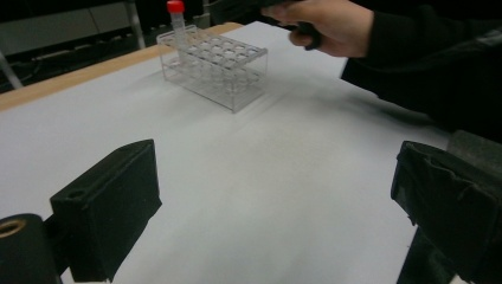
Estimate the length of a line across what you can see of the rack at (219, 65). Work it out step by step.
Physical size ≈ 17.1 cm
Opposite edges: (158, 44), (261, 85)
Size in pixels = √((261 − 158)² + (85 − 44)²) = 111 px
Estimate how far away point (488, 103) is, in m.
0.29
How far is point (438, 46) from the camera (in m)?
0.29
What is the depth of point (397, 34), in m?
0.30
